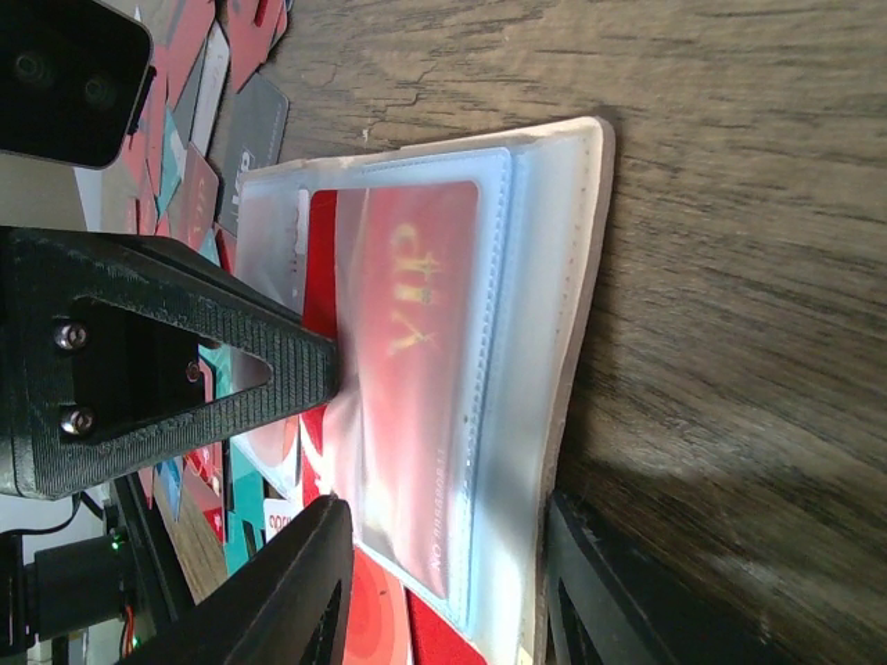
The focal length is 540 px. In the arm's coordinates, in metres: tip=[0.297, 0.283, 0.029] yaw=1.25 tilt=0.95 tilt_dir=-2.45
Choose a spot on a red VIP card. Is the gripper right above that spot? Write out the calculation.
Red VIP card: at (201, 180)
Spot straight below the gripper: (489, 516)
Offset right in the picture: about -0.203 m
Offset up in the picture: about 0.110 m
Picture right, in the arm's axes = (cos(yaw), sin(yaw)) = (cos(1.25), sin(1.25)) = (0.315, 0.949)
Picture up, in the arm's axes = (-sin(yaw), cos(yaw)) = (-0.949, 0.315)
Move = offset right * picture right + offset up * picture up = -0.203 * (0.315, 0.949) + 0.110 * (-0.949, 0.315) = (-0.168, -0.158) m
New position = tip + move = (0.297, 0.283) + (-0.168, -0.158) = (0.129, 0.125) m
Distance to move = sqrt((-0.168)^2 + (-0.158)^2) = 0.231 m
Lined up (within 0.02 m)? 0.231 >= 0.02, so no
